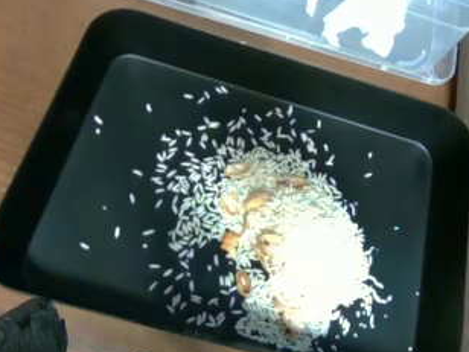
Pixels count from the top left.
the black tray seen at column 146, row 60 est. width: 18.8 centimetres
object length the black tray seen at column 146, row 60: 27.5 centimetres
